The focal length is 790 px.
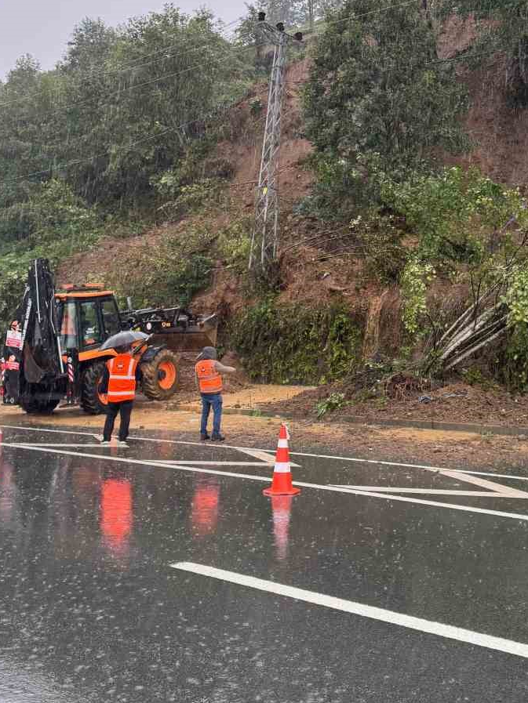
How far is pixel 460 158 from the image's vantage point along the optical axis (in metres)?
26.3

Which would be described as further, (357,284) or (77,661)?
(357,284)

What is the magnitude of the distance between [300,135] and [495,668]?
22.8 m

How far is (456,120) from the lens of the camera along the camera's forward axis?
23987 millimetres

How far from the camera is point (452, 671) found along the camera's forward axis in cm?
409

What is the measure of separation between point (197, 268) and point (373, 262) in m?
8.38

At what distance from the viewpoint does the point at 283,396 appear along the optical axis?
63.2 ft

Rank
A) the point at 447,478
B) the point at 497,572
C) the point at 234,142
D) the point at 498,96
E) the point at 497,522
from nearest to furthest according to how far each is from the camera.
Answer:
the point at 497,572, the point at 497,522, the point at 447,478, the point at 498,96, the point at 234,142

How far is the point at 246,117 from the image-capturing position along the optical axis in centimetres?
3866

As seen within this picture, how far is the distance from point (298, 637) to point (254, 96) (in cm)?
3778

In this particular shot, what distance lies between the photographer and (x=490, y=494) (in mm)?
8285

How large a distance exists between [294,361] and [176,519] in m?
14.2

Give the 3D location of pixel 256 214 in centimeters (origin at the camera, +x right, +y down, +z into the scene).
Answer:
(-21, -419, 2388)

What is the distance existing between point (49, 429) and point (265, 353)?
8.17 m

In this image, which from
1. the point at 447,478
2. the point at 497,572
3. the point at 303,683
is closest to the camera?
the point at 303,683

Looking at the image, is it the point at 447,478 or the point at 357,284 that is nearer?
the point at 447,478

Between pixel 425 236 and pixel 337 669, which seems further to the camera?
pixel 425 236

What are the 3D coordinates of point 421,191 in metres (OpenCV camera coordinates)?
(3.37, -3.42, 16.45)

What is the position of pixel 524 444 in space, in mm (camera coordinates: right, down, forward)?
(3965, 1417, 11916)

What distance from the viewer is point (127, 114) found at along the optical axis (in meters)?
37.6

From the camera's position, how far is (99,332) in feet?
57.6

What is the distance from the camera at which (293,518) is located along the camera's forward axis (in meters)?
7.42

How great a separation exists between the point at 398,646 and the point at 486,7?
25.8 meters
